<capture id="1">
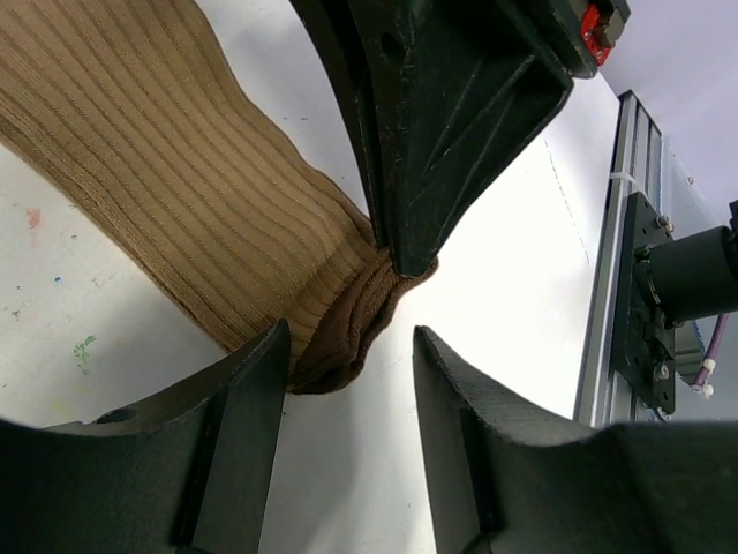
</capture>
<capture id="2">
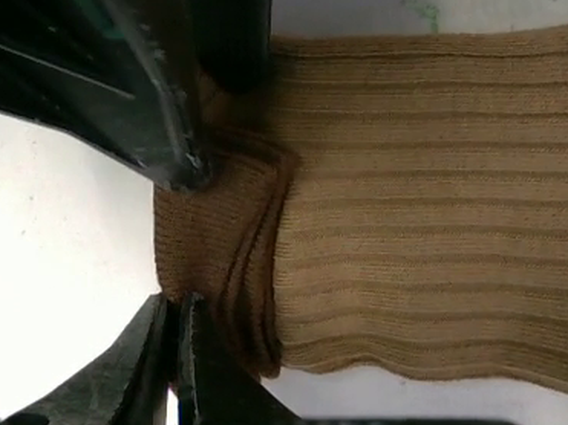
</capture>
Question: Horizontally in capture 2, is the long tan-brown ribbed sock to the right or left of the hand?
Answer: Right

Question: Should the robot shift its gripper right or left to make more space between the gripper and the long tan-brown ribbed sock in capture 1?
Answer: Right

